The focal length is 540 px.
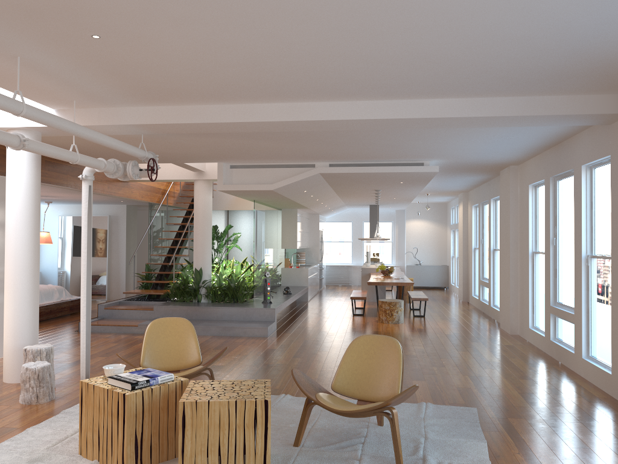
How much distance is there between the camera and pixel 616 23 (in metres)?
3.22

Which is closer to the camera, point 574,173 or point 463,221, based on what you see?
point 574,173

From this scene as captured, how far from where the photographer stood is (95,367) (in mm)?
6230

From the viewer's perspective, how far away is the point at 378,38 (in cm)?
348

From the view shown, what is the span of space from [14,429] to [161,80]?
300 cm

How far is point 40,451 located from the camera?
3690mm

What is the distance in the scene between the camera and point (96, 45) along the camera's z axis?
3627mm

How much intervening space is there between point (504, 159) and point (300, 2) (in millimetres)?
5842

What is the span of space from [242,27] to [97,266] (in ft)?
36.5

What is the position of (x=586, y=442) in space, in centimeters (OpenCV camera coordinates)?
(205, 156, 396)

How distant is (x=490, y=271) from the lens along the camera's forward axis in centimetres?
1060

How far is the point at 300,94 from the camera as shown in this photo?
4823mm

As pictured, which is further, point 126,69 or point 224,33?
point 126,69

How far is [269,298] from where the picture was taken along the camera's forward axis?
951 cm

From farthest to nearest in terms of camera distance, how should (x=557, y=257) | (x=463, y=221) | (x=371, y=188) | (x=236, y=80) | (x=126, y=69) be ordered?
1. (x=463, y=221)
2. (x=371, y=188)
3. (x=557, y=257)
4. (x=236, y=80)
5. (x=126, y=69)

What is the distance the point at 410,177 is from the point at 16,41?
6377mm

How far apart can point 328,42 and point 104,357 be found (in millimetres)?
5025

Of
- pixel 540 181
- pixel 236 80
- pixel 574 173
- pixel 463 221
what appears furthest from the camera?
pixel 463 221

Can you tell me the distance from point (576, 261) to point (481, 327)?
3.48 m

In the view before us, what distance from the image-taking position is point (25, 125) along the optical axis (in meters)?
5.46

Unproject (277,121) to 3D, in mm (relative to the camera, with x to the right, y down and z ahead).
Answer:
(-298, -1062, 5133)

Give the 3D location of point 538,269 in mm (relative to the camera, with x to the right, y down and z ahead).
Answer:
(3331, 549, 7783)

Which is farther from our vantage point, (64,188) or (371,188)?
(371,188)
